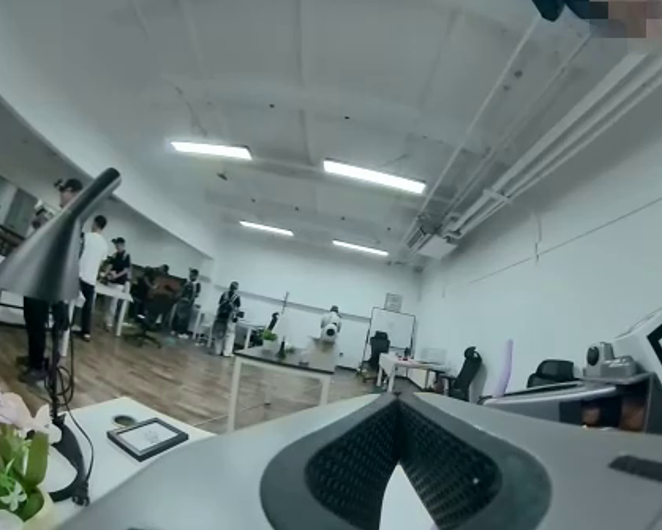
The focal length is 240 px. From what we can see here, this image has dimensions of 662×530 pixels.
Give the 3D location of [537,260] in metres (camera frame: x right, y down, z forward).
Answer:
(2.105, -0.076, 1.866)

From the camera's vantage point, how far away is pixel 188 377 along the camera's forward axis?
9.563 ft

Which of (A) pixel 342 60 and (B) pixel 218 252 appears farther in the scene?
(B) pixel 218 252

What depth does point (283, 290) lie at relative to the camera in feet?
18.383

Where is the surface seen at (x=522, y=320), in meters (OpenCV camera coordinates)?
(1.968, 0.580, 1.928)

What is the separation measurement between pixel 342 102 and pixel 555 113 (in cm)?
249.3

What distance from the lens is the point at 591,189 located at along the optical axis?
1.238 metres

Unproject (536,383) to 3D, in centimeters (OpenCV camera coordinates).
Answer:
(162.1, 98.4, 133.6)

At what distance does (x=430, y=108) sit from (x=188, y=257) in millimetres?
5944

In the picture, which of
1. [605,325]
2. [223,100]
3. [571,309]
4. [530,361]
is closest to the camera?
[605,325]

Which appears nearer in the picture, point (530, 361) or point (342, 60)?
point (530, 361)

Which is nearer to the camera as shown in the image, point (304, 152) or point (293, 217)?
point (304, 152)

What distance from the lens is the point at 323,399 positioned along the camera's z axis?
1.688m

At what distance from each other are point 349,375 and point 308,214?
12.207 ft

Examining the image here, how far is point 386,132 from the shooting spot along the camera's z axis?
115.21 inches

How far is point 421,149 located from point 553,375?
122.32 inches

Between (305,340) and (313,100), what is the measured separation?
452.9 centimetres

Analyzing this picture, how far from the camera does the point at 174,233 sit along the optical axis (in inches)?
192.62

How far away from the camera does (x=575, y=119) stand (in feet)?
3.150

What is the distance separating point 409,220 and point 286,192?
258.3 centimetres

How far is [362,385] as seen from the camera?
4.174 meters

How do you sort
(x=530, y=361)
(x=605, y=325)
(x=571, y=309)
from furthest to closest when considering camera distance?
(x=530, y=361) > (x=571, y=309) > (x=605, y=325)

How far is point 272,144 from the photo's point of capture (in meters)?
3.798
